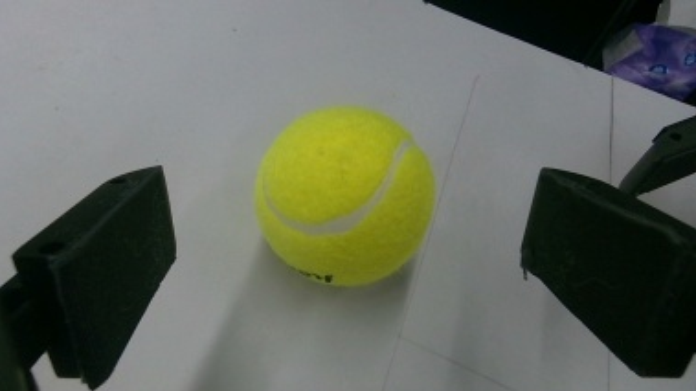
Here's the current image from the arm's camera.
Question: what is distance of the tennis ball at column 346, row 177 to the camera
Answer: That's 5in.

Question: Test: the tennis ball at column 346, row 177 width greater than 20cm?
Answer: no

